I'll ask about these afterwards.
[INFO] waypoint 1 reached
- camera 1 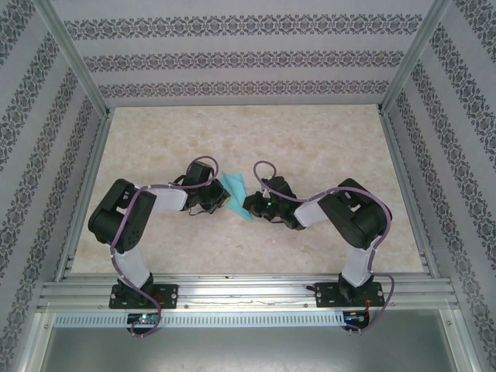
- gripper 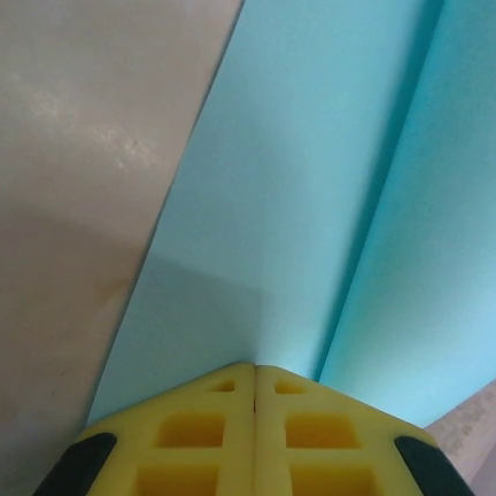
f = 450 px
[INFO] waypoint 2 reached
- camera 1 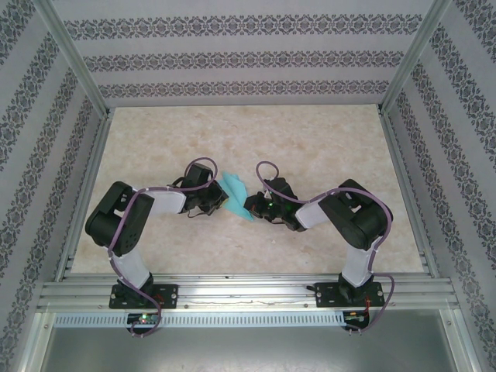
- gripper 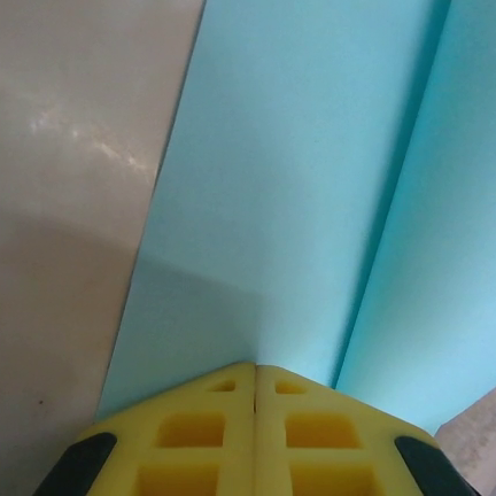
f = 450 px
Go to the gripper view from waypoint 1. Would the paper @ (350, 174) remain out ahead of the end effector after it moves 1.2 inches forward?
No.
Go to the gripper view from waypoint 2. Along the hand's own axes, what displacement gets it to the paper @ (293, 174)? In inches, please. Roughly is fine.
0 inches right, 2 inches up, 0 inches forward.
